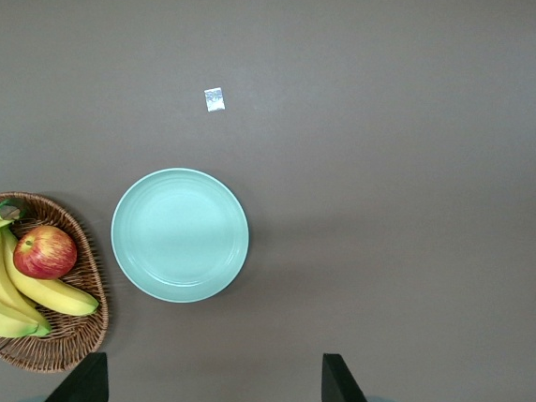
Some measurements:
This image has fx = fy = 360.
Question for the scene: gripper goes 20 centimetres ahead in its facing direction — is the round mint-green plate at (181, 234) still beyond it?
Yes
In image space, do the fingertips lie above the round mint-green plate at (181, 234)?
No
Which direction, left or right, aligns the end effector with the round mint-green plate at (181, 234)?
left
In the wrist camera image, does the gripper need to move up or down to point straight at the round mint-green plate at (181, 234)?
up
